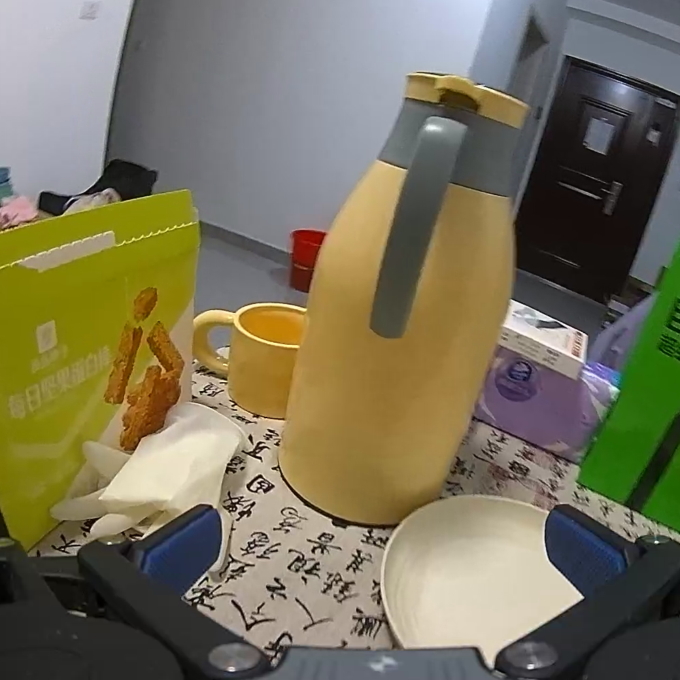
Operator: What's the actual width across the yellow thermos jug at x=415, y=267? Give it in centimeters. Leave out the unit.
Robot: 12.5
